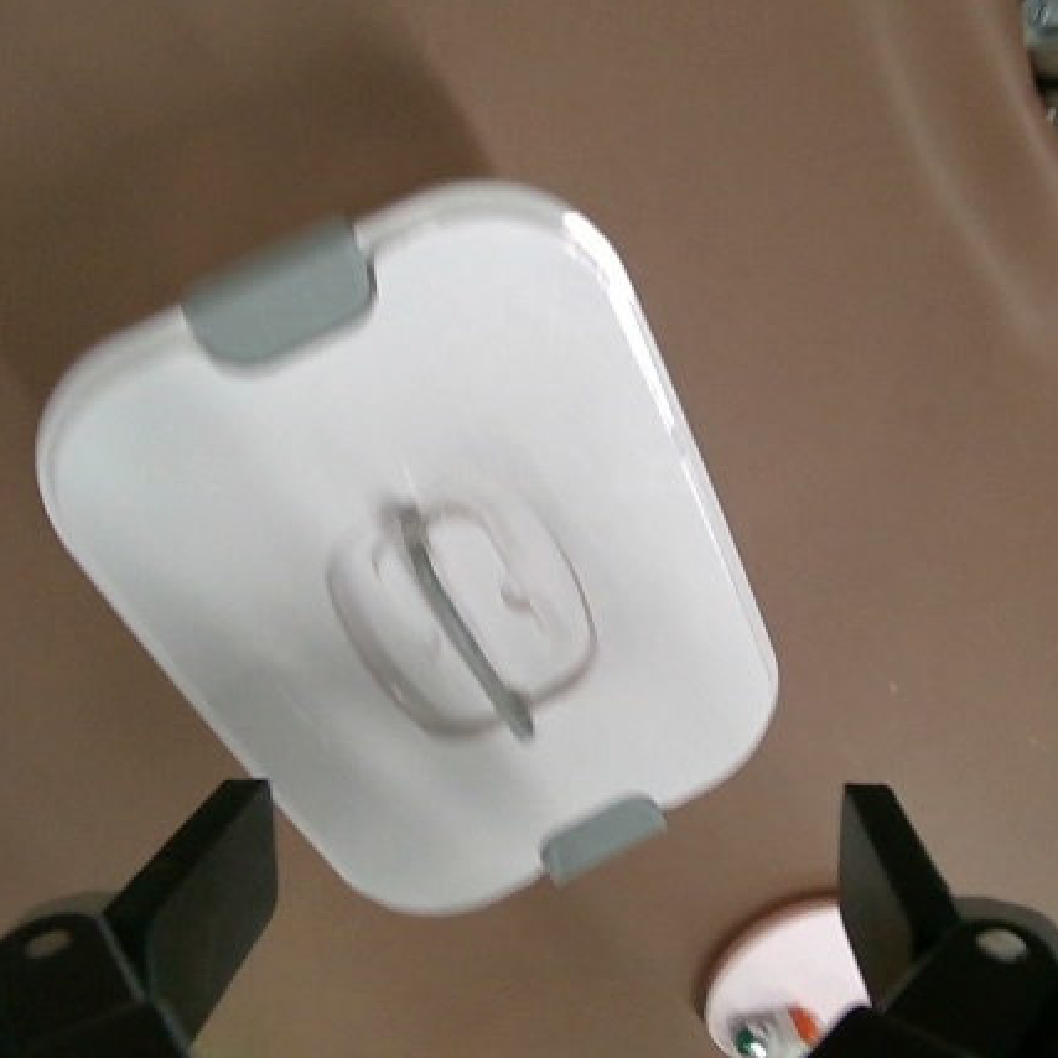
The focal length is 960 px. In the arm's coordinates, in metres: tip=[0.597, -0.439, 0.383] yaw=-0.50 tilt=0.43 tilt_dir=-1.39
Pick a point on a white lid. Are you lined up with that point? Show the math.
White lid: at (437, 402)
Going straight down, the gripper lands at: (417, 401)
Offset right in the image ≈ 0.007 m
Offset up in the image ≈ -0.001 m
Image right, in the arm's axes = (cos(yaw), sin(yaw)) = (cos(-0.50), sin(-0.50)) = (0.878, -0.479)
Image up, in the arm's axes = (-sin(yaw), cos(yaw)) = (0.479, 0.878)
Move = offset right × image right + offset up × image up = 0.007 × (0.878, -0.479) + (-0.001) × (0.479, 0.878) = (0.006, -0.004) m
Goal = tip + move = (0.597, -0.439) + (0.006, -0.004) = (0.603, -0.443) m
Length of the move = √(0.006² + (-0.004)²) = 0.007 m
Lined up (within 0.02 m)? 0.007 < 0.02, so yes
